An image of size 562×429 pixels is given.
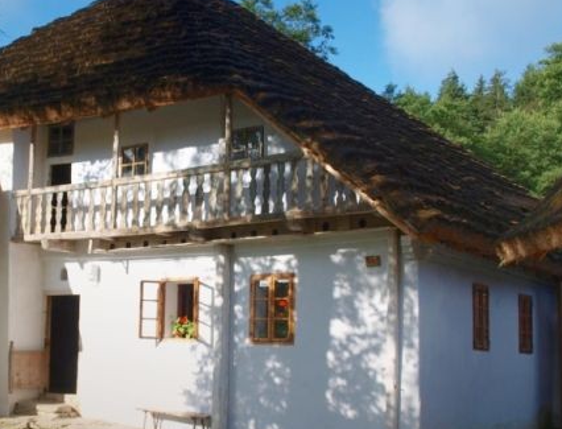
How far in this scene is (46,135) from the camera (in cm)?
1434

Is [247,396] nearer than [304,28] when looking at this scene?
Yes

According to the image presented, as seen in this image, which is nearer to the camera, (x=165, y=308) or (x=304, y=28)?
(x=165, y=308)

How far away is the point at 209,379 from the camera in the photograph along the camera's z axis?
1189 cm

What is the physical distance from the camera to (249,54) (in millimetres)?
12981

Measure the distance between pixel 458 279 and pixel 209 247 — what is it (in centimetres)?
335

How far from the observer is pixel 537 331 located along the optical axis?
1440 cm

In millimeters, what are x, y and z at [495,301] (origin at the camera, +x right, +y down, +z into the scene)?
(3026, 1247, 12746)

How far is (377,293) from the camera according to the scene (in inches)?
419

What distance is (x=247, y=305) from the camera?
1171cm

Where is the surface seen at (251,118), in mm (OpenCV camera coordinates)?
(-427, -1353, 12365)

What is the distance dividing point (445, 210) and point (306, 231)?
171cm

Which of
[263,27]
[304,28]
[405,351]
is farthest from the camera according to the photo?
[304,28]

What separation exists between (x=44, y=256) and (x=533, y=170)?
62.5 ft

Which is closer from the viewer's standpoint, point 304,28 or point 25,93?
point 25,93

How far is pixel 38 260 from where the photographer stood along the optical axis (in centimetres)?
1402

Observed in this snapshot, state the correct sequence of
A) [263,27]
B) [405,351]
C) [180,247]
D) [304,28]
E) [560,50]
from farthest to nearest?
[560,50] > [304,28] > [263,27] > [180,247] > [405,351]

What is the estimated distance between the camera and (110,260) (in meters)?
13.2

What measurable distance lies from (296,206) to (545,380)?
6.22 meters

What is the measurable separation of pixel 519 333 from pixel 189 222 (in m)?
5.44

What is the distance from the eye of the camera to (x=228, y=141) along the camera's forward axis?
1185cm

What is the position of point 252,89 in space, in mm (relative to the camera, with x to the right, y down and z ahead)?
(-371, -1594, 11210)

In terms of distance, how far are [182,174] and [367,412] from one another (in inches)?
159
